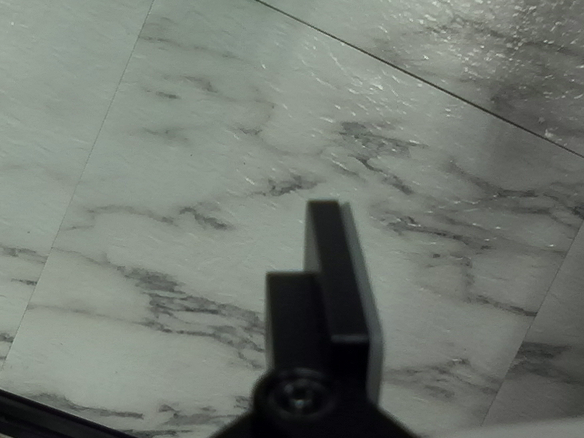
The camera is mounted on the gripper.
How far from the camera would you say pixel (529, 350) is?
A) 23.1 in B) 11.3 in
A

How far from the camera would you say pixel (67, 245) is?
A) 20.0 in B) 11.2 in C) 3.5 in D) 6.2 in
A

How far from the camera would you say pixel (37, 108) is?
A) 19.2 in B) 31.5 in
A

